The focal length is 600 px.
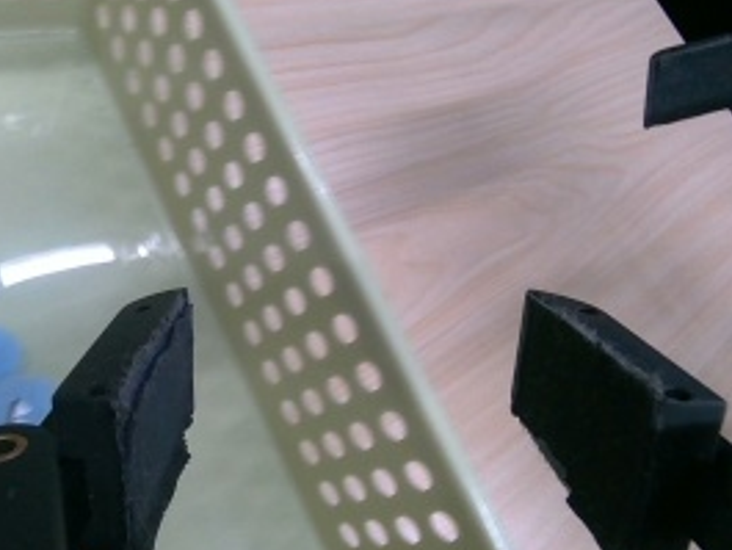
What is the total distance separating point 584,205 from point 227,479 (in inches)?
11.07

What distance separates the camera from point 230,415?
0.701ft

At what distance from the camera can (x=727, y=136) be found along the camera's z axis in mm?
537

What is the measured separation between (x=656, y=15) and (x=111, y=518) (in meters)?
0.62

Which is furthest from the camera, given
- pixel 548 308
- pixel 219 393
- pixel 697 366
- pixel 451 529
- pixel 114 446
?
pixel 697 366

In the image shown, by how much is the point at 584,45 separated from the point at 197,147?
0.37 m

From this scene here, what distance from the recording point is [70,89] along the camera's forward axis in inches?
8.95

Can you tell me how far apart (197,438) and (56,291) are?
0.07 metres

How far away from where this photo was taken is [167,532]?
18.8 centimetres

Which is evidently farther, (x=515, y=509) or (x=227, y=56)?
(x=515, y=509)

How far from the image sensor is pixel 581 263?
0.36m

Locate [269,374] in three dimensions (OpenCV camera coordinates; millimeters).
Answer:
(-34, 35, 206)

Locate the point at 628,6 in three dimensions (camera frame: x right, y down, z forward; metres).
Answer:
(0.218, -0.224, 0.533)

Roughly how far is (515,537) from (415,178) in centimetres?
17.6

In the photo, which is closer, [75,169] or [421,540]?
[421,540]

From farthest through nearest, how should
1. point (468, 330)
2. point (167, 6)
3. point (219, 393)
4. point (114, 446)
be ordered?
1. point (468, 330)
2. point (219, 393)
3. point (167, 6)
4. point (114, 446)

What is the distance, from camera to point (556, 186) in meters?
0.38

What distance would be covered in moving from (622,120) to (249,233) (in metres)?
0.36

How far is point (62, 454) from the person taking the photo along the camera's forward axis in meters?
0.07

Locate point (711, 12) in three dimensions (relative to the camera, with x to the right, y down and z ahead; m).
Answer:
(0.331, -0.253, 0.623)

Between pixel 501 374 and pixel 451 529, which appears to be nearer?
pixel 451 529

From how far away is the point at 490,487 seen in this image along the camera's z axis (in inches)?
10.43

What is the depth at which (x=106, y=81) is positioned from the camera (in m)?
0.23
